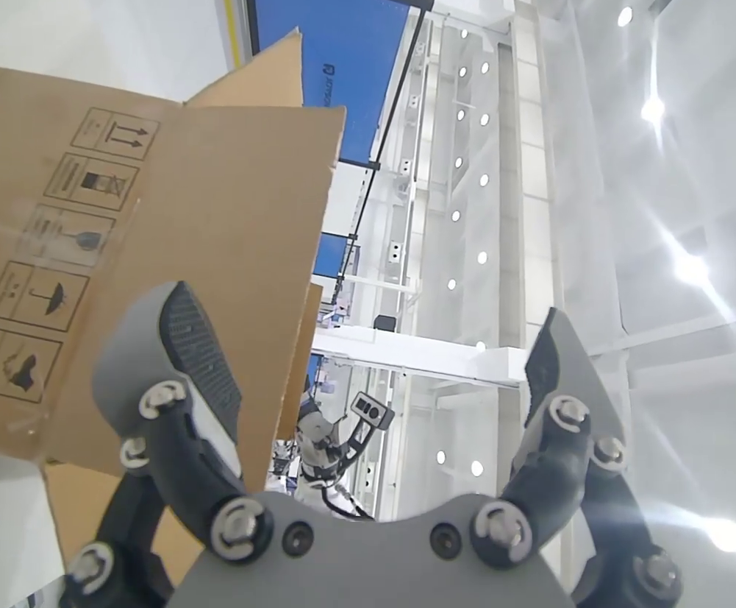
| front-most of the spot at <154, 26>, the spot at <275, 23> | the spot at <154, 26> |
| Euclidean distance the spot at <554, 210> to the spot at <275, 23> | 483cm |
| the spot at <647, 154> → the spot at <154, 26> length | 506cm |
